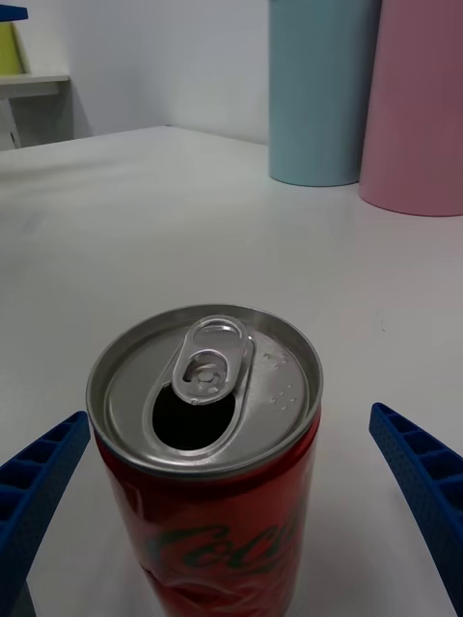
Is the separation between the white shelf at column 34, row 83 and the camera under 100 centimetres?
[A] No [B] Yes
A
So which is further, the point at column 241, row 168 or the point at column 257, row 369?
[A] the point at column 241, row 168 [B] the point at column 257, row 369
A
distance camera the point at column 56, row 327
[A] 28 centimetres [B] 106 centimetres [C] 206 centimetres [D] 54 centimetres
A
